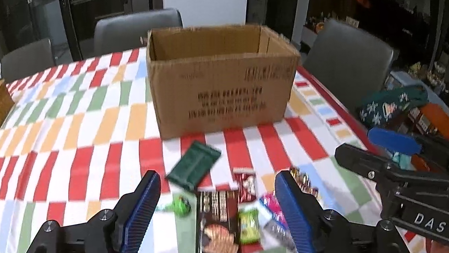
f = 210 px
Q: The dark green packet near (x=194, y=165) — how wide is it in reality?
A: I'd estimate 4.9 cm.
Q: I'd like the distance from the camera to the open cardboard box near (x=223, y=82).
A: 29.7 cm, roughly.
Q: How far does the camera sit from the striped cloth near (x=61, y=134)?
A: Its depth is about 35.2 cm.
Q: Between the dark green packet near (x=194, y=165) and the small lime-green sweet near (x=249, y=226), what's closest to the camera?
A: The small lime-green sweet, I think.
Q: What's the depth of the dark brown packet near (x=218, y=229) in this frame?
A: I'd estimate 22.8 cm.
